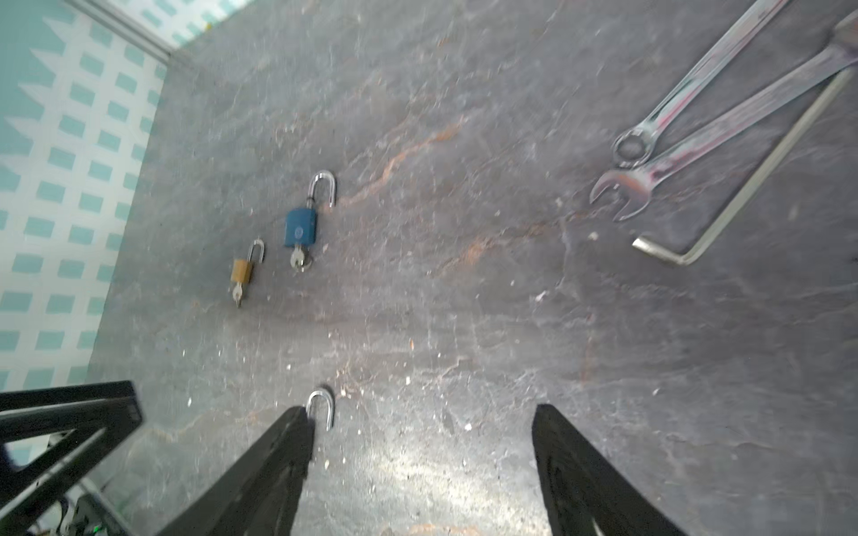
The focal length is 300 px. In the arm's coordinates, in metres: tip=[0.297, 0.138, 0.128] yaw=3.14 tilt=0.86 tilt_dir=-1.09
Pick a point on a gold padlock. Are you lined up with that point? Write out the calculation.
Gold padlock: pixel (241, 270)
Spot straight below the gripper: (506, 385)
Error right in the image ≈ -0.284 m
Error up in the image ≈ 0.102 m
Image right, in the arm's axes = (cos(yaw), sin(yaw)) = (cos(3.14), sin(3.14)) = (-1.000, 0.002)
Image up, in the arm's axes = (-sin(yaw), cos(yaw)) = (-0.002, -1.000)
Move = error right × image right + error up × image up = -0.284 × (-1.000, 0.002) + 0.102 × (-0.002, -1.000) = (0.284, -0.103) m
Target = tip + move = (0.297, 0.138) + (0.284, -0.103) = (0.581, 0.035) m
Length of the move = √(0.284² + (-0.103)²) = 0.302 m
Lined up (within 0.02 m)? 0.302 ≥ 0.02, so no
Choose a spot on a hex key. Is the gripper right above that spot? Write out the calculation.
Hex key: pixel (752, 186)
Spot straight below the gripper: (506, 385)
Error right in the image ≈ 0.136 m
Error up in the image ≈ 0.096 m
Image right, in the arm's axes = (cos(yaw), sin(yaw)) = (cos(3.14), sin(3.14)) = (-1.000, 0.002)
Image up, in the arm's axes = (-sin(yaw), cos(yaw)) = (-0.002, -1.000)
Move = error right × image right + error up × image up = 0.136 × (-1.000, 0.002) + 0.096 × (-0.002, -1.000) = (-0.136, -0.096) m
Target = tip + move = (0.297, 0.138) + (-0.136, -0.096) = (0.161, 0.042) m
Length of the move = √((-0.136)² + (-0.096)²) = 0.166 m
Lined up (within 0.02 m)? 0.166 ≥ 0.02, so no
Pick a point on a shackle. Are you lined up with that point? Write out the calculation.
Shackle: pixel (320, 408)
Spot straight below the gripper: (506, 385)
Error right in the image ≈ -0.163 m
Error up in the image ≈ -0.024 m
Image right, in the arm's axes = (cos(yaw), sin(yaw)) = (cos(3.14), sin(3.14)) = (-1.000, 0.002)
Image up, in the arm's axes = (-sin(yaw), cos(yaw)) = (-0.002, -1.000)
Move = error right × image right + error up × image up = -0.163 × (-1.000, 0.002) + (-0.024) × (-0.002, -1.000) = (0.163, 0.024) m
Target = tip + move = (0.297, 0.138) + (0.163, 0.024) = (0.460, 0.162) m
Length of the move = √(0.163² + 0.024²) = 0.165 m
Lined up (within 0.02 m)? 0.165 ≥ 0.02, so no
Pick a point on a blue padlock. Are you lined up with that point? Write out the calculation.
Blue padlock: pixel (300, 227)
Spot straight below the gripper: (506, 385)
Error right in the image ≈ -0.187 m
Error up in the image ≈ 0.132 m
Image right, in the arm's axes = (cos(yaw), sin(yaw)) = (cos(3.14), sin(3.14)) = (-1.000, 0.002)
Image up, in the arm's axes = (-sin(yaw), cos(yaw)) = (-0.002, -1.000)
Move = error right × image right + error up × image up = -0.187 × (-1.000, 0.002) + 0.132 × (-0.002, -1.000) = (0.187, -0.132) m
Target = tip + move = (0.297, 0.138) + (0.187, -0.132) = (0.484, 0.006) m
Length of the move = √(0.187² + (-0.132)²) = 0.229 m
Lined up (within 0.02 m)? 0.229 ≥ 0.02, so no
